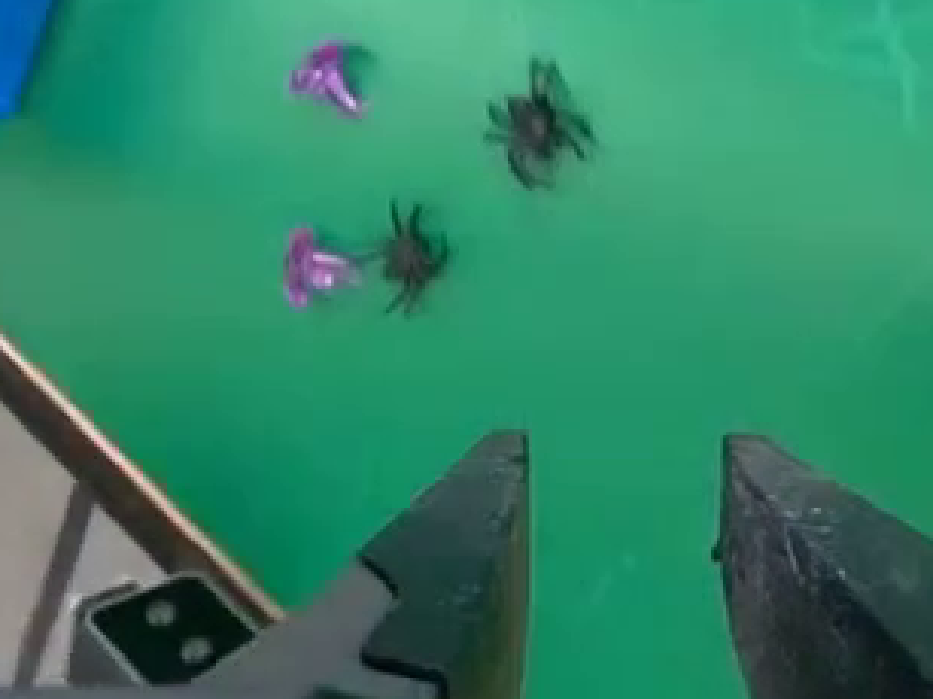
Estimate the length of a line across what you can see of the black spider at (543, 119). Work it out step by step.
Actual size ≈ 2.1 cm
Edge pixels: (505, 147), (569, 101)
Size in pixels = √((569 - 505)² + (147 - 101)²) = 79 px
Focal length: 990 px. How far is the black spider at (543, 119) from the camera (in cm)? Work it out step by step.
Depth = focal length · actual size / size in pixels = 990 · 2.1 / 79 = 26.3 cm
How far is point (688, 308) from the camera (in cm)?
24.0
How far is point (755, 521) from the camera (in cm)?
9.0
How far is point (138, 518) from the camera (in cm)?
36.0
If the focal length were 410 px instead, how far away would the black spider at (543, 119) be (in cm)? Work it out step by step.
Depth = focal length · actual size / size in pixels = 410 · 2.1 / 79 = 10.9 cm
